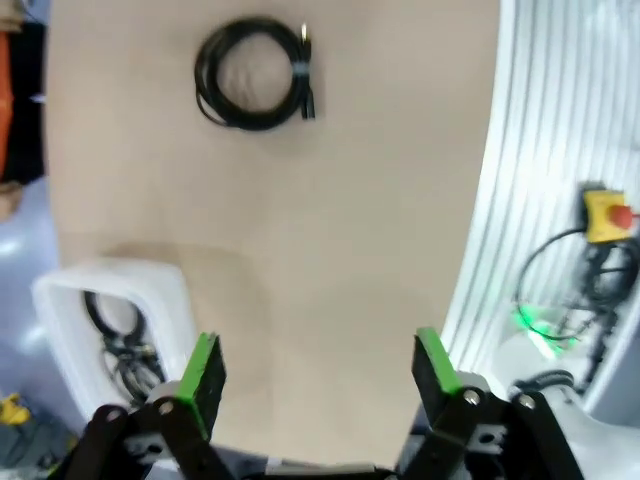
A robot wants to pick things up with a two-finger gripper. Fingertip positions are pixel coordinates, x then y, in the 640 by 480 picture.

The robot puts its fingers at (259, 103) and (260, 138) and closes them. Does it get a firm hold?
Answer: Yes

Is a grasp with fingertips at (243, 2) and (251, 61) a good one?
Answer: Yes

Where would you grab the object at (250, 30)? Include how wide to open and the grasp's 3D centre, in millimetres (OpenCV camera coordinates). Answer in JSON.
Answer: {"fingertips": [[236, 135], [247, 98]], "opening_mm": 43, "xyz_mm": [-84, -143, 376]}

